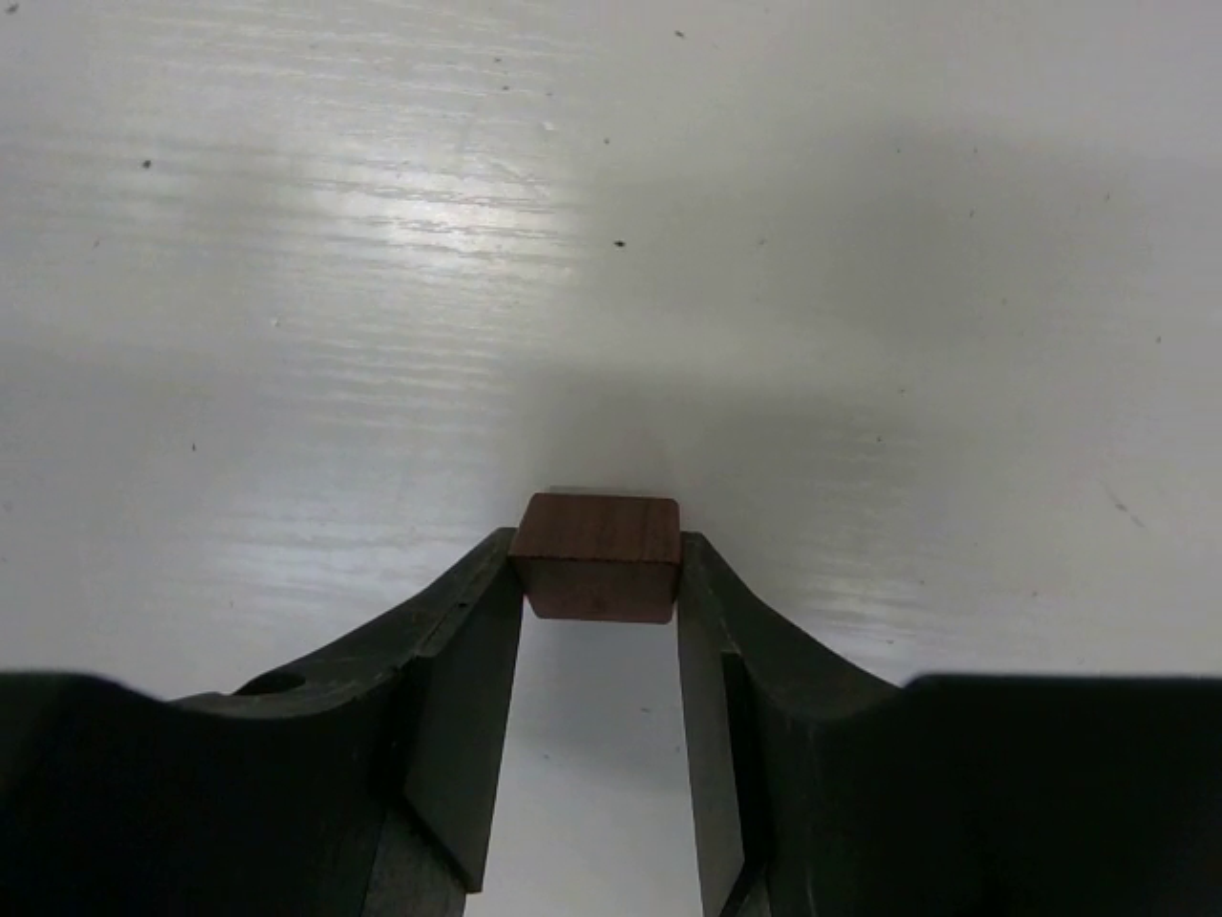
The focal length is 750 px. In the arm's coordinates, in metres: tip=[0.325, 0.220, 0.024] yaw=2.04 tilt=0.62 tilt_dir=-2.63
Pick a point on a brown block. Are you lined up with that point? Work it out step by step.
Brown block: pixel (596, 558)
Spot straight below the gripper: (598, 549)
Offset right in the image ≈ 0.001 m
Offset up in the image ≈ 0.004 m
Image right, in the arm's axes = (cos(yaw), sin(yaw)) = (cos(2.04), sin(2.04)) = (-0.452, 0.892)
Image up, in the arm's axes = (-sin(yaw), cos(yaw)) = (-0.892, -0.452)
Move = offset right × image right + offset up × image up = 0.001 × (-0.452, 0.892) + 0.004 × (-0.892, -0.452) = (-0.004, -0.001) m
Goal = tip + move = (0.325, 0.220) + (-0.004, -0.001) = (0.321, 0.219) m
Distance to move = √((-0.004)² + (-0.001)²) = 0.004 m
Lined up (within 0.02 m)? 0.004 < 0.02, so yes
